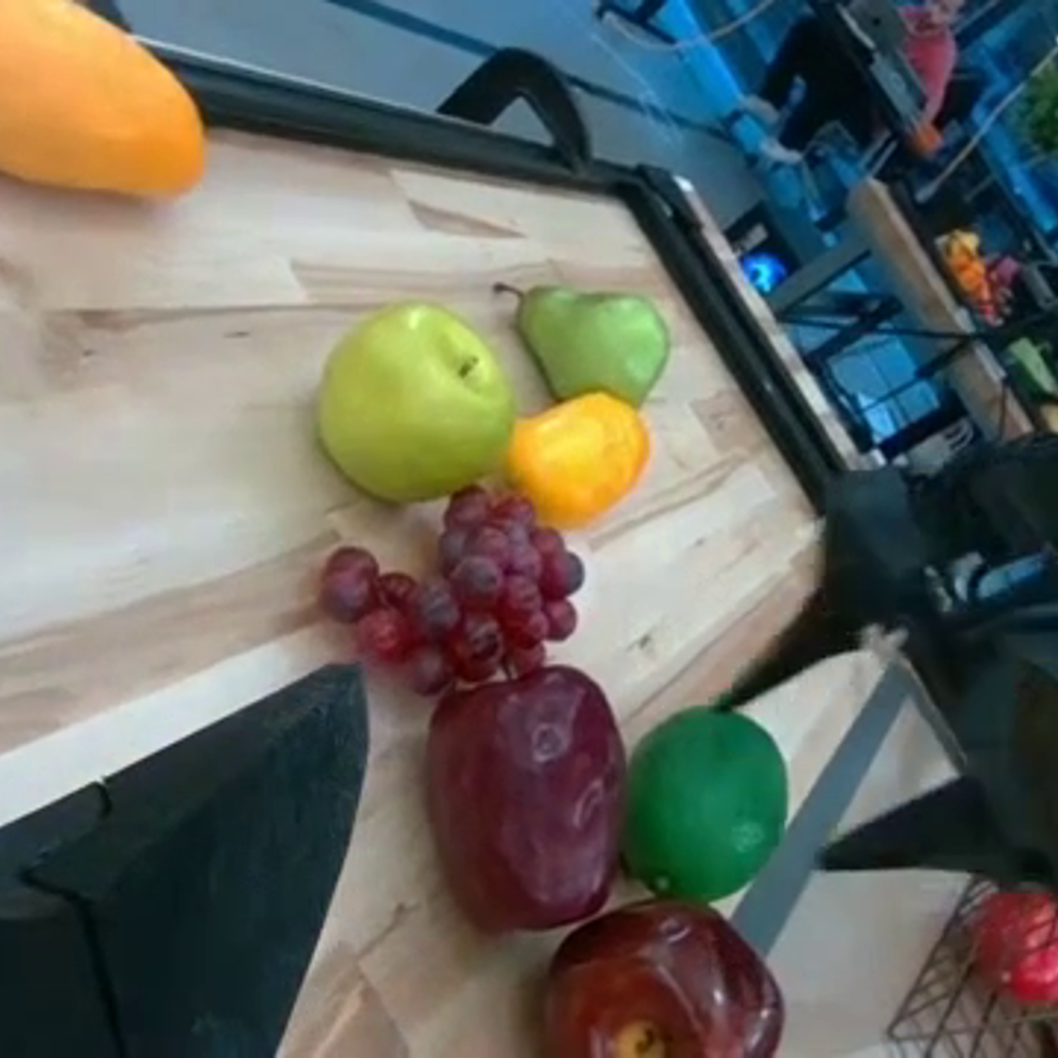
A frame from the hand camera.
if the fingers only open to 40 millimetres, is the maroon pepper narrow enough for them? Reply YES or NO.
NO

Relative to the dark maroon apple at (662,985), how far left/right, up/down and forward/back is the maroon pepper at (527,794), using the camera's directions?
left by 42 millimetres, then up by 56 millimetres, then forward by 9 millimetres

